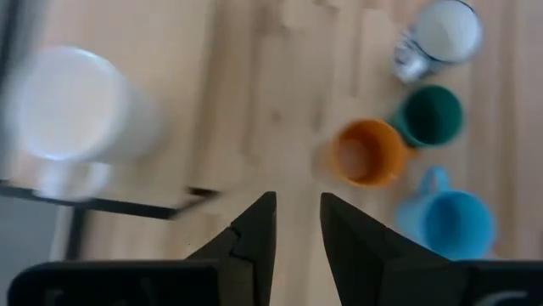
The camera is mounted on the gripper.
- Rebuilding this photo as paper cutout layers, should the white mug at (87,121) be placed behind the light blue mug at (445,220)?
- no
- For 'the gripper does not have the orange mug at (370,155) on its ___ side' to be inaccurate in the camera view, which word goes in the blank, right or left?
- right
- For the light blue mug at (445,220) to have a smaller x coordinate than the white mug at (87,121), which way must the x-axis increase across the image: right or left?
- left
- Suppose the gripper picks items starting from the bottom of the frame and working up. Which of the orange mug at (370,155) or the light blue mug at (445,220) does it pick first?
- the light blue mug
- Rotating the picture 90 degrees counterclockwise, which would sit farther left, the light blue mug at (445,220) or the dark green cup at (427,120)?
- the dark green cup
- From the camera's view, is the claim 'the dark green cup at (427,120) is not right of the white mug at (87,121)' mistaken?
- yes
